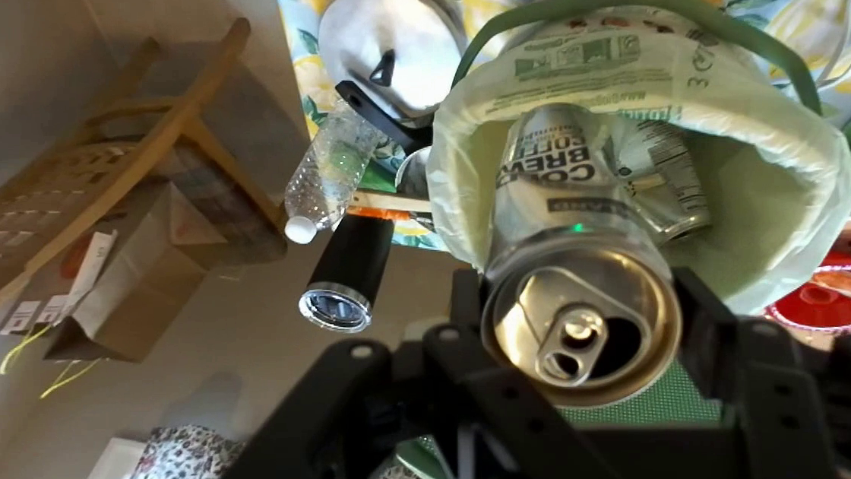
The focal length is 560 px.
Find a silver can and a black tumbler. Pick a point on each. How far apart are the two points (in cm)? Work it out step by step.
Silver can: pixel (583, 321), depth ≈ 14.1 cm
Black tumbler: pixel (336, 301), depth ≈ 68.5 cm
Difference across the image ≈ 20.6 cm
Depth difference = 68.5 - 14.1 = 54.4 cm
Distance = √(difference across the image² + depth difference²) = √(20.6² + 54.4²) = 58.2 cm
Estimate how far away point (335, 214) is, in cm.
58.0
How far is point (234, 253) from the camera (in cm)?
148.0
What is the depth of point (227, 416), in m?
1.50
